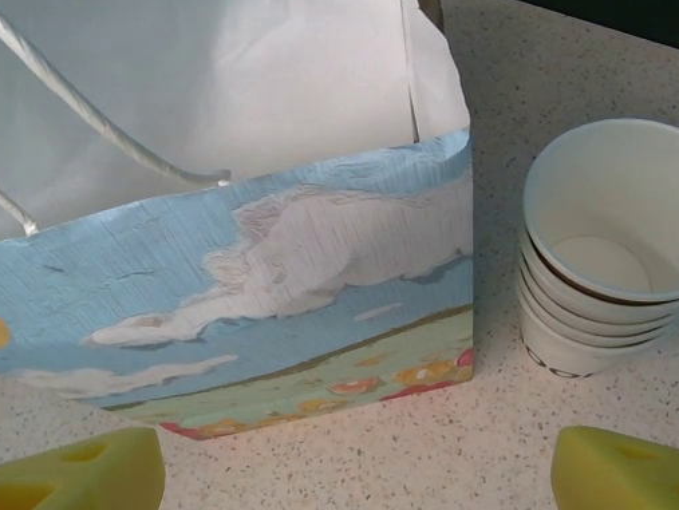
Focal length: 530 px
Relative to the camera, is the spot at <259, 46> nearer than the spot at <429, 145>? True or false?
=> False.
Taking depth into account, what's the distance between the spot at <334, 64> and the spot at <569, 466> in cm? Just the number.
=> 20.6
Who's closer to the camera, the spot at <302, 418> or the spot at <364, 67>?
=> spot at <364, 67>
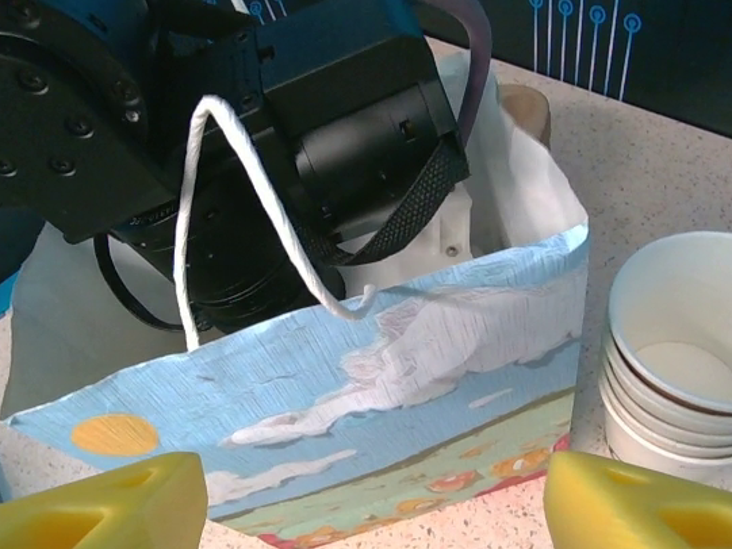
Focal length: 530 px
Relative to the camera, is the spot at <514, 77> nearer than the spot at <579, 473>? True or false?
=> False.
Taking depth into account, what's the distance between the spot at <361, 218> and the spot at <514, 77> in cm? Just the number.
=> 52.5
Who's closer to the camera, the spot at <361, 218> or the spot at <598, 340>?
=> spot at <361, 218>
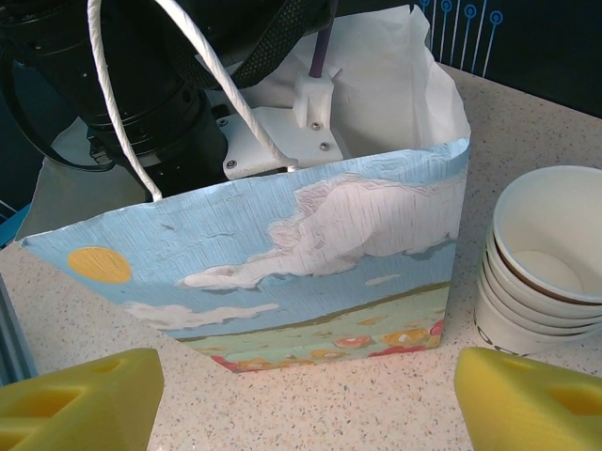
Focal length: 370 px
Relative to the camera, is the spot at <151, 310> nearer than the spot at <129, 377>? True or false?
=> False.
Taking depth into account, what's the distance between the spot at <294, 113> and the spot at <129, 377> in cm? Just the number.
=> 18.9
